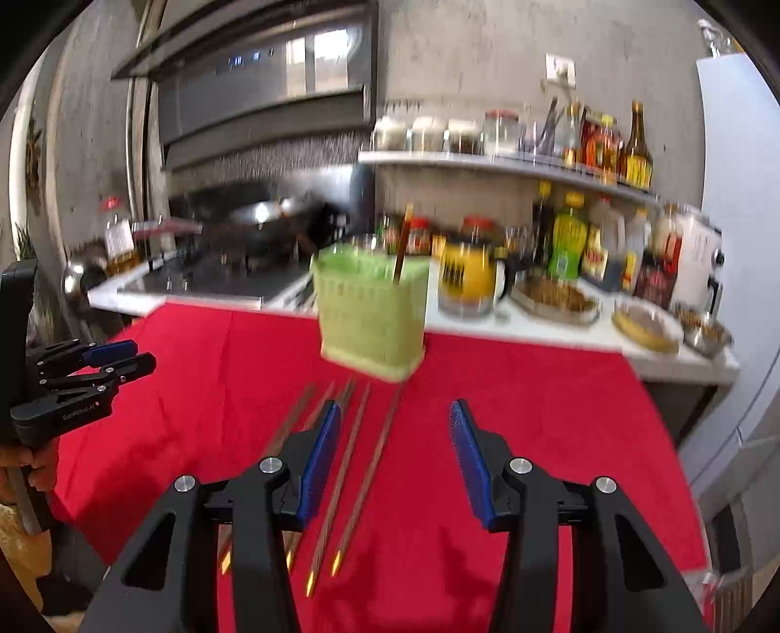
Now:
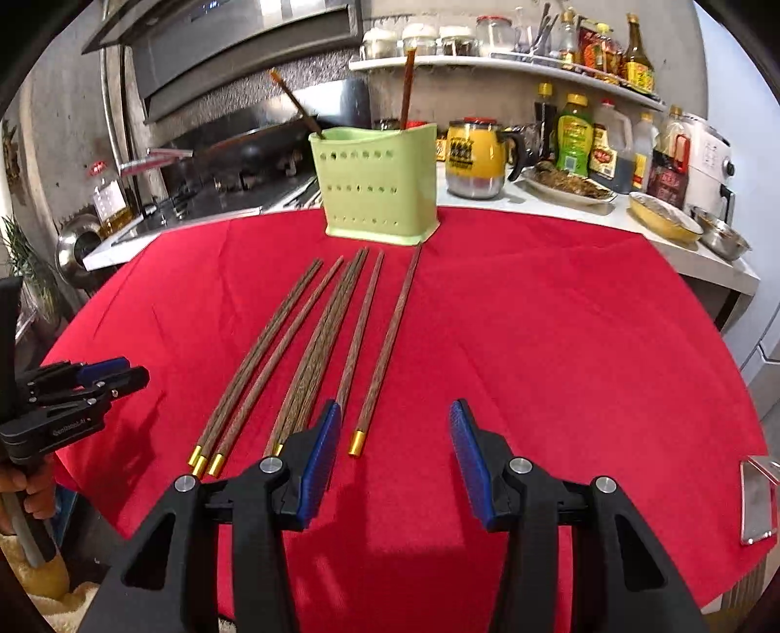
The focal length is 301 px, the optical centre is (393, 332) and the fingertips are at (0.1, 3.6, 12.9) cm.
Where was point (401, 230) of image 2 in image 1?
[388, 363]
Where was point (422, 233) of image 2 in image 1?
[408, 366]
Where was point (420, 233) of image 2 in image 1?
[406, 365]
